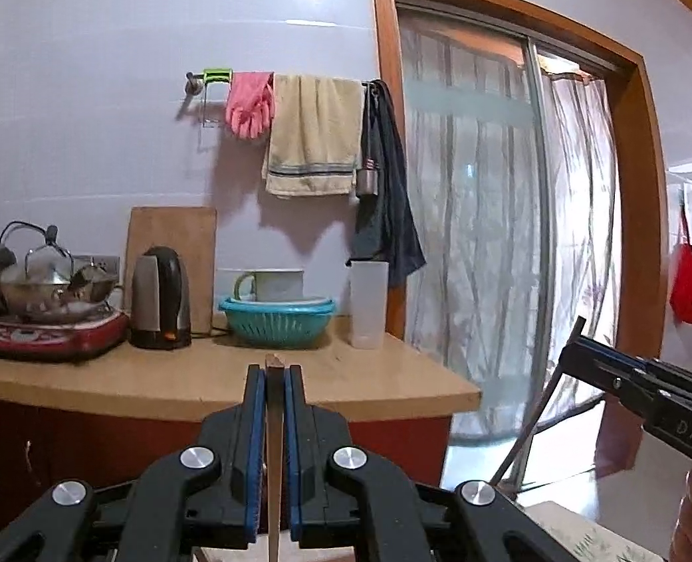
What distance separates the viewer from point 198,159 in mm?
1081

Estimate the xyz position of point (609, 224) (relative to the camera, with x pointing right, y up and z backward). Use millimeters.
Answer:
(1320, 264, -1705)

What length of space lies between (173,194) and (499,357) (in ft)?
4.366

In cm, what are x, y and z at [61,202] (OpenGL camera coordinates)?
(-83.4, 23.7, -98.6)

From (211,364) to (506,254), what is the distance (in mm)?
1228

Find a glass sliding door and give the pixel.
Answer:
(475,281)

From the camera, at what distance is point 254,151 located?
1.115 meters

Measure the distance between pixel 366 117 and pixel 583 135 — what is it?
1262 millimetres

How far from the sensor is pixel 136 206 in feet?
3.428

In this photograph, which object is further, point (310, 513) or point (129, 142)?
point (129, 142)

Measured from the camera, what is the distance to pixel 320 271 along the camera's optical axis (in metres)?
1.178

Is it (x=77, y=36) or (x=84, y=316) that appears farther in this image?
(x=77, y=36)

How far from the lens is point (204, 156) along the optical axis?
1.084 metres

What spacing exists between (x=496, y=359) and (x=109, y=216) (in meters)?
1.475

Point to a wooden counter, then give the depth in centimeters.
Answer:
(169, 380), 63.5 centimeters

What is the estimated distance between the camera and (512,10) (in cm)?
130.3

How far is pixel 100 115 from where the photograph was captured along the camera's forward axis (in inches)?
39.34

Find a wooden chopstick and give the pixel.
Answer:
(274, 513)

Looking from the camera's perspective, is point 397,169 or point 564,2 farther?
point 564,2

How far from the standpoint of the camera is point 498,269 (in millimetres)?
1536
